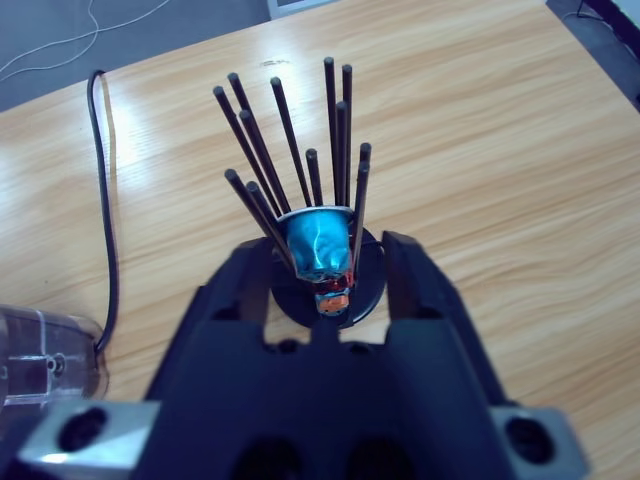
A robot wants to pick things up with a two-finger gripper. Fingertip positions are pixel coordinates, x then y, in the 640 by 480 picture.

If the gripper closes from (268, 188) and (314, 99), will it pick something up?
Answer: No

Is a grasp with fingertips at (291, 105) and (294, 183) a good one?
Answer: Yes

